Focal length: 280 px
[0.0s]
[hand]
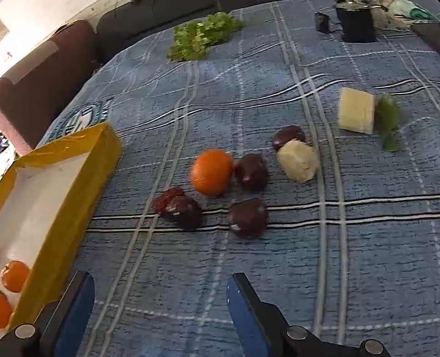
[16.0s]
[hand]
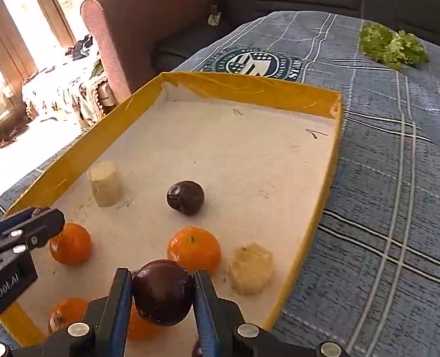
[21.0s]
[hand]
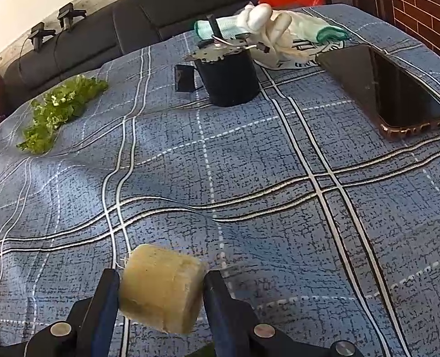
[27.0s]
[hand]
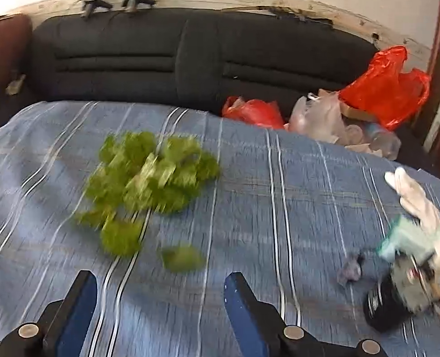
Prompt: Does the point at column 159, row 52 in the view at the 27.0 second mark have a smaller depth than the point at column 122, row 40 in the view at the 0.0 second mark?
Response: yes

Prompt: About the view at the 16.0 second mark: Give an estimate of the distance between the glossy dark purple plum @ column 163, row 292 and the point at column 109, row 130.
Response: 0.233 metres

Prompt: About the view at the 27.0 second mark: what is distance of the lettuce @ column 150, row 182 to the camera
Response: 0.282 metres

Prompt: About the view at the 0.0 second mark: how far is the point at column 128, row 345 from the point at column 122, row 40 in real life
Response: 1.682 metres

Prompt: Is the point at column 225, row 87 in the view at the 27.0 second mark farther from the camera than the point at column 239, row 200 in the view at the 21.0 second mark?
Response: yes

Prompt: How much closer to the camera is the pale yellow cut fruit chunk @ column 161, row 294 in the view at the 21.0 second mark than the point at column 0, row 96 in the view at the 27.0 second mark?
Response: 0.890 metres

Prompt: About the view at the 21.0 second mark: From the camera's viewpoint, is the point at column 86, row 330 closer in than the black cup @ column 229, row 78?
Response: yes

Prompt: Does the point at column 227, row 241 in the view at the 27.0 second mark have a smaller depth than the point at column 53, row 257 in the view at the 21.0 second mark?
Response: no

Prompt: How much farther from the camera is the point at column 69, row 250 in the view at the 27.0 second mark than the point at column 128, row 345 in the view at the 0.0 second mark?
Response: 0.073 metres

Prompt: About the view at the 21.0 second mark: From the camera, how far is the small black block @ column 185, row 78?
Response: 0.299 metres

